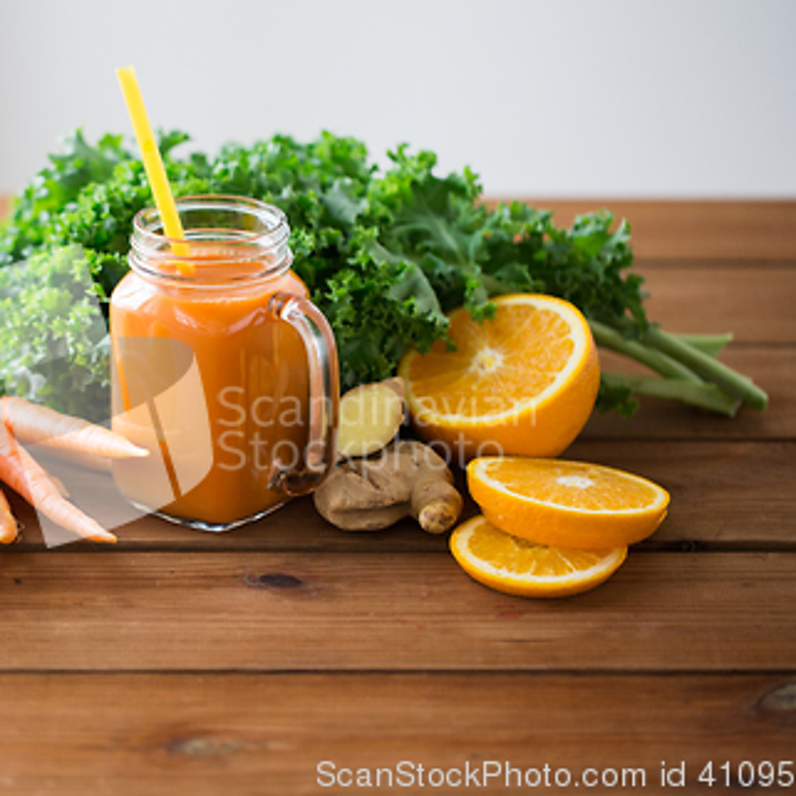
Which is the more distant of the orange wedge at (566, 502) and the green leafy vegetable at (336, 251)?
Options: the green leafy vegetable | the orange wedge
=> the green leafy vegetable
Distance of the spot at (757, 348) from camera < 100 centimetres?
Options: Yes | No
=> Yes
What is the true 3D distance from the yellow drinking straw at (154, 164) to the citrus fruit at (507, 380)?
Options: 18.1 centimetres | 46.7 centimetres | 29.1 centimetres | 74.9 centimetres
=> 18.1 centimetres
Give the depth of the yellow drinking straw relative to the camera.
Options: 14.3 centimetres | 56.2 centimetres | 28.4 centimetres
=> 56.2 centimetres
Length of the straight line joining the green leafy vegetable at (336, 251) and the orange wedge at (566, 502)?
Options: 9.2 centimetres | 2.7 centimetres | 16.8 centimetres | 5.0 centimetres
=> 16.8 centimetres
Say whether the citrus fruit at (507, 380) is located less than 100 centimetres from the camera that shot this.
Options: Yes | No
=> Yes
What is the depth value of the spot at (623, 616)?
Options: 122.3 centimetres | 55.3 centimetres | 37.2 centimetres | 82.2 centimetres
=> 55.3 centimetres
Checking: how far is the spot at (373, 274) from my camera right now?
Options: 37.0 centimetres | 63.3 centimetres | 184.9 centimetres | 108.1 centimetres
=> 63.3 centimetres
